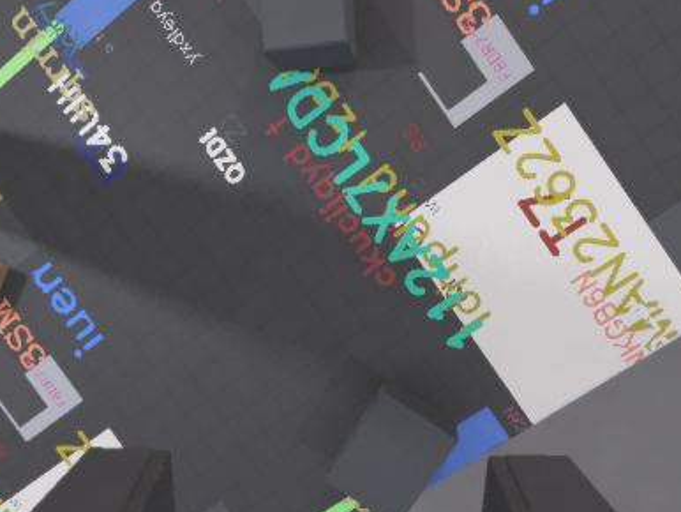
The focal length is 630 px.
### Gripper aimed at the spot at (486,212), within 4 cm? Answer in JSON.
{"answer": false}

### Quick one: gripper-relative move to the spot at (11,143), all three components, in cm? A rough figure will do. Answer in JSON. Positive means right and down and forward.
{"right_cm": -18, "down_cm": -3, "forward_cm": 29}

### which one closer to gripper, the block near (392,452) or the spot at (254,39)? Answer in JSON.
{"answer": "block near (392,452)"}

### I'd like the distance from the camera to the spot at (486,212). In cm, please. A rough figure will do. Answer in JSON.
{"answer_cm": 33}

